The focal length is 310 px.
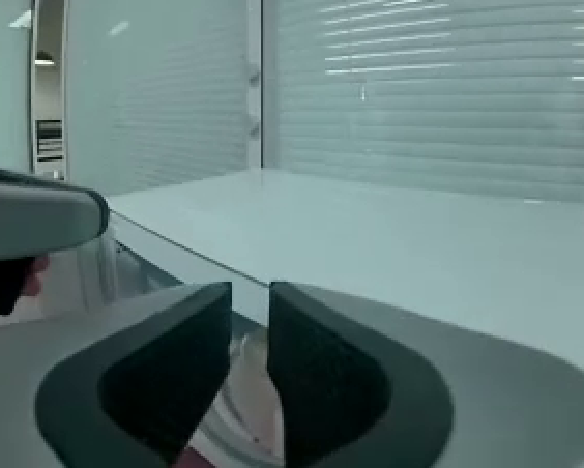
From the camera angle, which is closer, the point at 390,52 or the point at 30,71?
the point at 390,52

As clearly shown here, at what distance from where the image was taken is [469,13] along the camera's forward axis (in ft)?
1.093

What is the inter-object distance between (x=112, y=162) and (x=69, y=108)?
58.2 centimetres

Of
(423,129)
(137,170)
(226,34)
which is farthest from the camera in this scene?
(137,170)

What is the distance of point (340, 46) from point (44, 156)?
8.842 ft

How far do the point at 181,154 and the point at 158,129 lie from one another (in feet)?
0.423

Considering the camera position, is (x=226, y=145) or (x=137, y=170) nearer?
(x=226, y=145)

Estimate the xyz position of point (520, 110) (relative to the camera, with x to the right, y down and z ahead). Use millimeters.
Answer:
(310, -142, 350)

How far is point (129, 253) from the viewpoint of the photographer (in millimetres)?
323

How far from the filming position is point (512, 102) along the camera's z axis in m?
0.351

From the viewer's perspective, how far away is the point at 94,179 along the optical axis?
1145 millimetres

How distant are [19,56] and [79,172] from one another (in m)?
1.558

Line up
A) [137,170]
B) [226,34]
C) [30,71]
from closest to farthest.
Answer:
[226,34]
[137,170]
[30,71]

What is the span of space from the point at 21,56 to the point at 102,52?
1.697 meters

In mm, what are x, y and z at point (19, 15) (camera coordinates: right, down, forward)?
(-2127, -1537, 1471)

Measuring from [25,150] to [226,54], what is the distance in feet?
7.951

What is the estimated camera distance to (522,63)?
0.325 metres

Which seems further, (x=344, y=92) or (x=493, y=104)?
(x=344, y=92)

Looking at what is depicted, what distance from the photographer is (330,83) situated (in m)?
0.475

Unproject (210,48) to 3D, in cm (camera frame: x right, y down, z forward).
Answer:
(-18.1, -40.6, 59.3)

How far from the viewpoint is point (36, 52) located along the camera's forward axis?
1.686 meters

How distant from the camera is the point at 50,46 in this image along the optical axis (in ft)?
5.445

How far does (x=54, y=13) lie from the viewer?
151.2 centimetres
